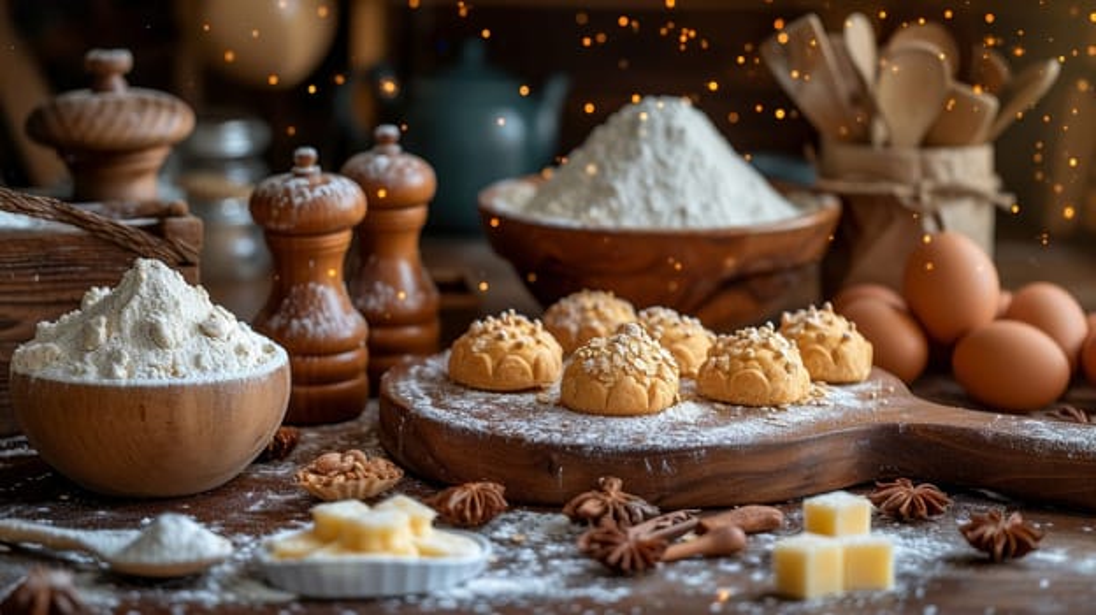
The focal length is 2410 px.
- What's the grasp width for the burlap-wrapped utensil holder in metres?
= 0.12
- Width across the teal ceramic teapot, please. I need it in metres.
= 0.18
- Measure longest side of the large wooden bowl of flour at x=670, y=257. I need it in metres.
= 0.22
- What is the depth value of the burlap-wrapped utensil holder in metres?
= 1.70
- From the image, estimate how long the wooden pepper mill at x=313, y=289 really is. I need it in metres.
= 0.17
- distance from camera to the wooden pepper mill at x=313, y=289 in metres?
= 1.49
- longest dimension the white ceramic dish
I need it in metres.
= 0.11
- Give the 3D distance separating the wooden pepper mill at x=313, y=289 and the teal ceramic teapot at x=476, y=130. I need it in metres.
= 0.66
